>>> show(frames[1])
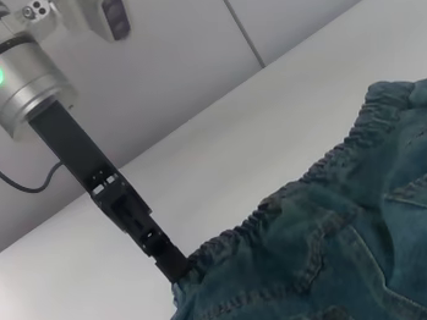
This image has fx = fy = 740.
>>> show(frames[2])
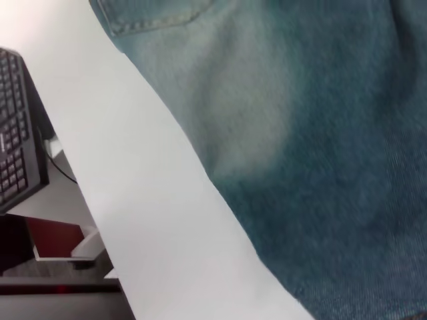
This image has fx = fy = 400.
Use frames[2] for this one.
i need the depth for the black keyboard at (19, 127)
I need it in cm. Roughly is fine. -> 67 cm.
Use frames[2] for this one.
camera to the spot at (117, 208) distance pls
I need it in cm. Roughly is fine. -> 30 cm.
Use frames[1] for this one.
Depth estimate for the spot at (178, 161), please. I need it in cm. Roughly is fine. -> 75 cm.
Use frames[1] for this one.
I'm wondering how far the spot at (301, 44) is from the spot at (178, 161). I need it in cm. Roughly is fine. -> 21 cm.
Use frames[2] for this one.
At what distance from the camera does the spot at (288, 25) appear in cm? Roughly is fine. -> 25 cm.
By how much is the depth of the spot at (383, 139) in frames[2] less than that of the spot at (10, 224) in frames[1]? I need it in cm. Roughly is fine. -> 62 cm.
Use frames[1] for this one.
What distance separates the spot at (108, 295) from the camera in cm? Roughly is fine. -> 59 cm.
